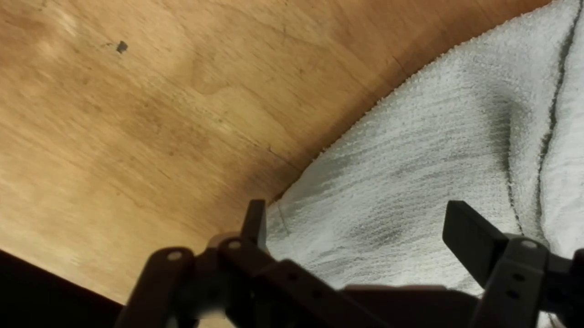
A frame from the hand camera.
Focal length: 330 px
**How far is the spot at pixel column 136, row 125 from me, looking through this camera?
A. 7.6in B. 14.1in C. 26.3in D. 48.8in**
A. 7.6in

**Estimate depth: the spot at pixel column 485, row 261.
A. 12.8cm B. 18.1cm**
A. 12.8cm

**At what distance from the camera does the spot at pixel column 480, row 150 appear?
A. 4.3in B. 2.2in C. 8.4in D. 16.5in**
C. 8.4in

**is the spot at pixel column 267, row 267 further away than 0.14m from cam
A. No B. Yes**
A. No

